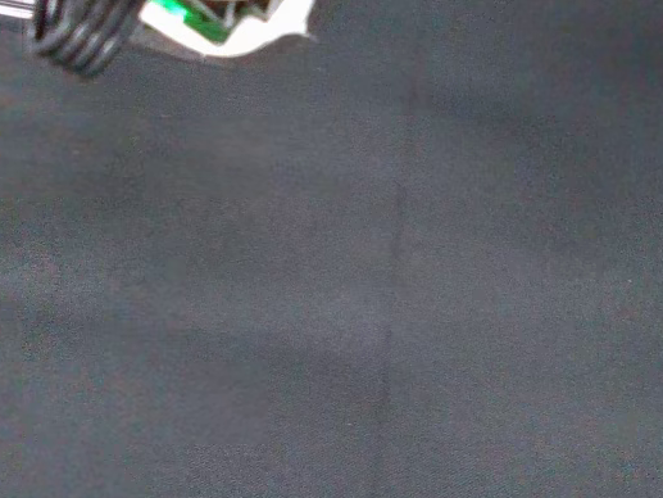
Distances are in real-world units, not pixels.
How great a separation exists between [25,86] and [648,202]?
255 millimetres

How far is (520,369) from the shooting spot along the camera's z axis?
10.85 inches

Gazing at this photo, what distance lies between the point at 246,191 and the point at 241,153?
1.9 centimetres

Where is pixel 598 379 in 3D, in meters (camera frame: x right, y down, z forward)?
(0.095, 0.046, 0.276)

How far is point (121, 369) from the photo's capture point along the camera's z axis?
262 millimetres

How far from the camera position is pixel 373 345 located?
0.275m

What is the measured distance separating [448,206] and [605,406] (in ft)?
0.312

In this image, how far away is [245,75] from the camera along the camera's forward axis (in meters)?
0.334

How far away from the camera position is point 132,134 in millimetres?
313

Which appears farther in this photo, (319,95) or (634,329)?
(319,95)

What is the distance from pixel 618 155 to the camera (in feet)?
1.085

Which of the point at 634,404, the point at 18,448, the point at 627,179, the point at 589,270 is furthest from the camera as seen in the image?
the point at 627,179

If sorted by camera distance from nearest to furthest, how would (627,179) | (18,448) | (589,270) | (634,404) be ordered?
(18,448) < (634,404) < (589,270) < (627,179)

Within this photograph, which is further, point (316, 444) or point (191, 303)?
point (191, 303)

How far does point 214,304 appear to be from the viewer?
0.911 feet

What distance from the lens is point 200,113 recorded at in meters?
0.321

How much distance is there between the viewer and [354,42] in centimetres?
35.0

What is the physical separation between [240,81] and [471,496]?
190 mm

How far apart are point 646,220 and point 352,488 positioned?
163mm

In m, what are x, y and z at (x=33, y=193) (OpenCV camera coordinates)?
(-0.109, -0.021, 0.294)

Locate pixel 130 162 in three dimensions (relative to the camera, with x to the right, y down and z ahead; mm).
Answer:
(-77, -33, 305)

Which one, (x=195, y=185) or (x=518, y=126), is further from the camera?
(x=518, y=126)

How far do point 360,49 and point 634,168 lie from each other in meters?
0.128
